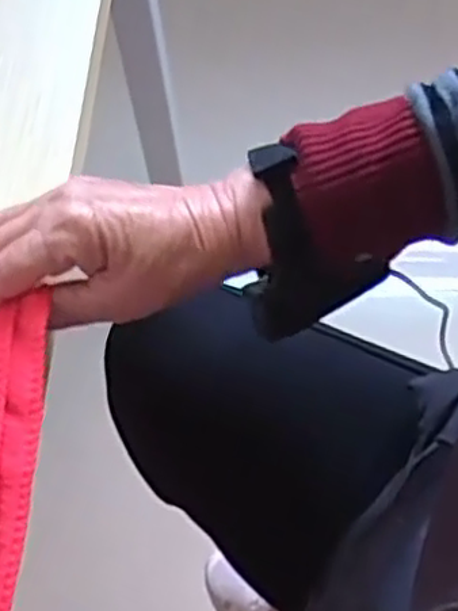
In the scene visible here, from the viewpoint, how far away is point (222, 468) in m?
0.59

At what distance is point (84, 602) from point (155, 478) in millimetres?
508

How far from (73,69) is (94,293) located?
0.21 metres

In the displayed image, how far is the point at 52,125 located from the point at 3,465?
0.737 feet

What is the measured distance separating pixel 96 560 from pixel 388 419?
62.1cm

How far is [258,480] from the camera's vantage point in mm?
588

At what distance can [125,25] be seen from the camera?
3.446 ft

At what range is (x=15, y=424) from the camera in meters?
0.35

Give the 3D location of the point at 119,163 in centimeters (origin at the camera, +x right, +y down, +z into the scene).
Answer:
(-15.7, -20.4, 118.8)

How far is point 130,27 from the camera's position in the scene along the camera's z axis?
3.452 ft

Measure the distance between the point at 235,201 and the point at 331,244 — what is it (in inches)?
1.86

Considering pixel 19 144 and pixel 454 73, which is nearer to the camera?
pixel 454 73

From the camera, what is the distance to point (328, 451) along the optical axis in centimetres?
57.3

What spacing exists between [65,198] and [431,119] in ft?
0.53

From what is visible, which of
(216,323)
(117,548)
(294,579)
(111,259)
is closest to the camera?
(111,259)

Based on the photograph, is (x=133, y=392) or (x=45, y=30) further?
(x=133, y=392)

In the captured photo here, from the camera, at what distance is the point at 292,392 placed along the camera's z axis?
56.8 centimetres

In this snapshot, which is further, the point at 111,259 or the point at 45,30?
the point at 45,30

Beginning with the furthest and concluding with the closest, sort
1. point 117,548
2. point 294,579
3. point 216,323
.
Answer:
point 117,548
point 294,579
point 216,323

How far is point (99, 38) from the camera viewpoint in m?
0.55

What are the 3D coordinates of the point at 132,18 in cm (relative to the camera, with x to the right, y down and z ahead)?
(-12.4, -36.8, 104.4)

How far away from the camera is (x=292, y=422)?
22.57 inches

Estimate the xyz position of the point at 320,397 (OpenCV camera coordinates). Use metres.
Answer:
(0.059, 0.059, 0.566)
